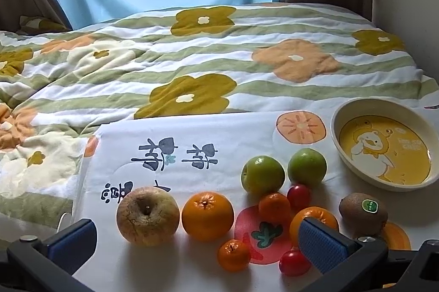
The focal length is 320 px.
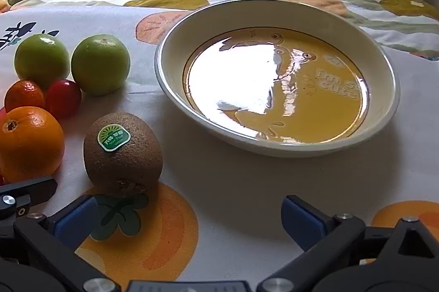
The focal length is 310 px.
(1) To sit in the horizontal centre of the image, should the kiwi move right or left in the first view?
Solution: Left.
